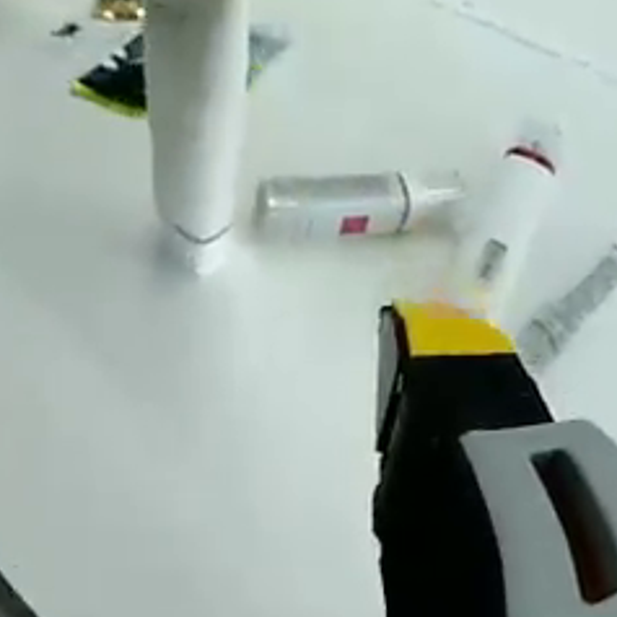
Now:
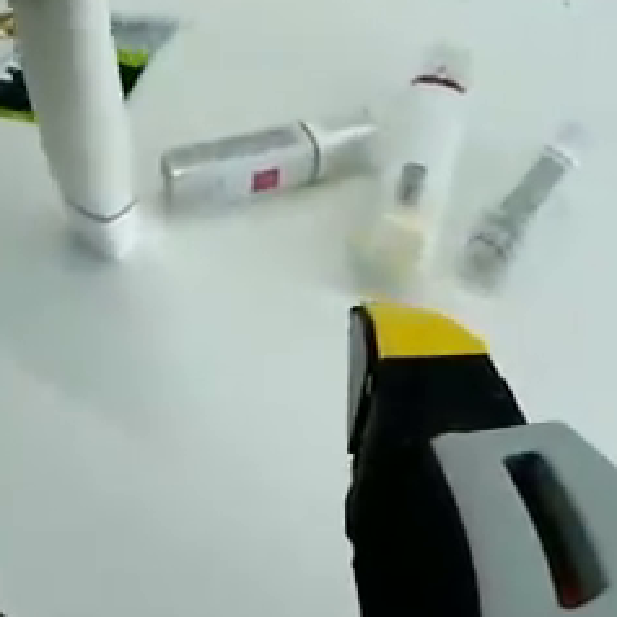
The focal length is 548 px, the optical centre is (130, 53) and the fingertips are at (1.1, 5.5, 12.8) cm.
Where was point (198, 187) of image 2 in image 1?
[290, 220]
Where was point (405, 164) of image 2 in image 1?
[488, 240]
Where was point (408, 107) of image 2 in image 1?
[498, 178]
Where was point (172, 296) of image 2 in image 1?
[249, 324]
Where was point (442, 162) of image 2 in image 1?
[520, 241]
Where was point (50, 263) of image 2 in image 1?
[132, 267]
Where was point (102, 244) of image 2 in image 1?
[185, 257]
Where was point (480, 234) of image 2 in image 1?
[539, 321]
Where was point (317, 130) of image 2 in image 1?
[411, 185]
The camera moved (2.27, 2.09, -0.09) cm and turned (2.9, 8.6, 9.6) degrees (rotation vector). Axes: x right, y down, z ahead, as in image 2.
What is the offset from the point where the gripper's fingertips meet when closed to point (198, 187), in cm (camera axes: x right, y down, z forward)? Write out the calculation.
In image 1: (290, 220)
Lens distortion: too large to triangulate
Depth ≈ 28.1 cm
Right of the camera ≈ 3.6 cm
Down from the camera ≈ 7.1 cm
From the fingertips = (right, down, depth) - fingertips = (3.6, 7.1, 28.1) - (1.1, 5.5, 12.8) = (2.5, 1.6, 15.3) cm
If I closed now, would that point be between the fingertips? no
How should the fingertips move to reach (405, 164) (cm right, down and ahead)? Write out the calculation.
In image 1: (488, 240)
Lens distortion: too large to triangulate
Depth ≈ 24.3 cm
Right of the camera ≈ 13.6 cm
Down from the camera ≈ 5.5 cm
From the fingertips = (right, down, depth) - fingertips = (13.6, 5.5, 24.3) - (1.1, 5.5, 12.8) = (12.5, 0.0, 11.5) cm
If I closed now, would that point be between the fingertips? no
